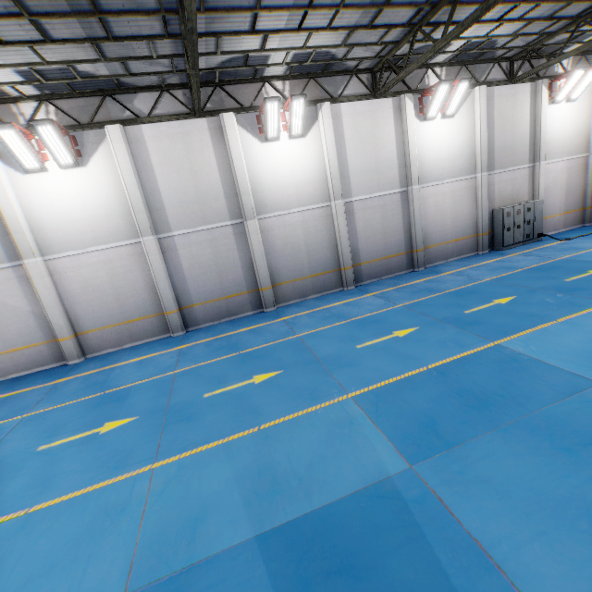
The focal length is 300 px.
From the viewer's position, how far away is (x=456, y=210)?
15234mm

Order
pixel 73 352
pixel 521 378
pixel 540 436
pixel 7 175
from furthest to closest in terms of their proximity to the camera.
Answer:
pixel 73 352 → pixel 7 175 → pixel 521 378 → pixel 540 436

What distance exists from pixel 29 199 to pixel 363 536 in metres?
13.6

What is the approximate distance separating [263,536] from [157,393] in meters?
5.32

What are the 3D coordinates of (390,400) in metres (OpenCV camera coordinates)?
(1.92, 2.11, 5.99)

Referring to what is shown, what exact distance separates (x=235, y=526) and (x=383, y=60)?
50.5 feet

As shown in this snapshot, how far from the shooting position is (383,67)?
39.2 feet

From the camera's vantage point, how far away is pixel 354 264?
560 inches

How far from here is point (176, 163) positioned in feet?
36.9

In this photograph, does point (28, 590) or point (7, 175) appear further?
point (7, 175)

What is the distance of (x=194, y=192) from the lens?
11633 mm

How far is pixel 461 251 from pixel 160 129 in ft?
49.7

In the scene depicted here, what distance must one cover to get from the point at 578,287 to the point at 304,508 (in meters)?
11.0

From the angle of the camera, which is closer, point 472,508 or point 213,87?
point 472,508

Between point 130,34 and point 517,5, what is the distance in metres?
12.2

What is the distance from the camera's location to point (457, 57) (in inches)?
521

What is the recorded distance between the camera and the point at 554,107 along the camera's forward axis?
1563 centimetres

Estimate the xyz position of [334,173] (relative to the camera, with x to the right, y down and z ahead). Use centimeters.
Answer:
(166, -530, 1280)

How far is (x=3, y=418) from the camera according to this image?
27.2ft

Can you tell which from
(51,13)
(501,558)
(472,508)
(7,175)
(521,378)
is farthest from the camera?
(7,175)

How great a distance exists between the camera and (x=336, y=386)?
22.3 ft

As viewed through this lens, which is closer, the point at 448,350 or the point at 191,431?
the point at 191,431

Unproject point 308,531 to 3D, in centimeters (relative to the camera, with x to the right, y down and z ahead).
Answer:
(16, 305, 383)
